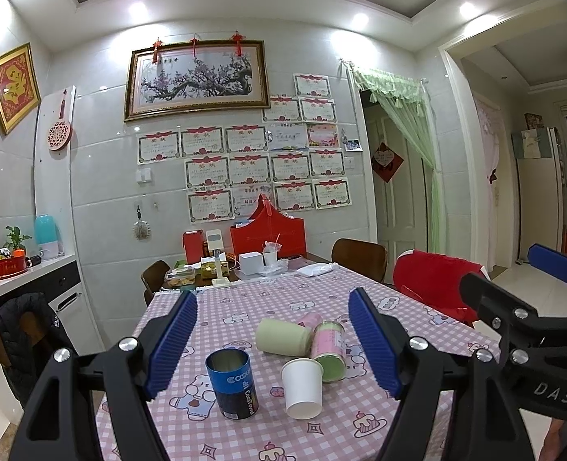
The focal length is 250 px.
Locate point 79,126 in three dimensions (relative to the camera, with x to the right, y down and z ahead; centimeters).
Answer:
(-138.4, -71.0, 118.1)

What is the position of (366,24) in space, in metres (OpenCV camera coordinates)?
(0.769, -1.826, 1.594)

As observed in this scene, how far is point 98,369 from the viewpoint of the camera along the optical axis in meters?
0.060

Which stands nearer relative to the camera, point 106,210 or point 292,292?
point 292,292

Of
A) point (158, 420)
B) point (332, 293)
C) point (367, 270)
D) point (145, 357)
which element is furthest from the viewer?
point (367, 270)

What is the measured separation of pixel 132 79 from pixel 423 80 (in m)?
2.623

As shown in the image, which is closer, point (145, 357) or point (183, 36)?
point (145, 357)

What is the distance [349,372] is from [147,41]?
2160 mm

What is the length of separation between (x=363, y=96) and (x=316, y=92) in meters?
0.519

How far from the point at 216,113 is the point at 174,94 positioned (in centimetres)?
32.2

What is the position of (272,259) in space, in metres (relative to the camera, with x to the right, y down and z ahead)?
(-0.055, 0.142, 1.222)

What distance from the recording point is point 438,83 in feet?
6.013

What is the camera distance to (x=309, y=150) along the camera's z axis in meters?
1.666

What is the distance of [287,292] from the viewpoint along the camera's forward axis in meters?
0.905

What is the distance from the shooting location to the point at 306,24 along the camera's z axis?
1586mm

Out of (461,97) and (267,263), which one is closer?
(267,263)

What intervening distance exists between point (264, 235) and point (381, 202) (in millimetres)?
1743

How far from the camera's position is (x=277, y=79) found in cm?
155.9

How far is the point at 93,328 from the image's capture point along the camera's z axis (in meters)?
1.255

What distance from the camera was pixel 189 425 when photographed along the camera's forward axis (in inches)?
11.62

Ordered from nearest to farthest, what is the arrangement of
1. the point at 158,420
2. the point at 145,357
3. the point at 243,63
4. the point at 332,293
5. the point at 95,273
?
the point at 145,357
the point at 158,420
the point at 332,293
the point at 95,273
the point at 243,63

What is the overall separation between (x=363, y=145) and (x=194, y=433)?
194.6 cm

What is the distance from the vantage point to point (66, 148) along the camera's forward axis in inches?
45.14
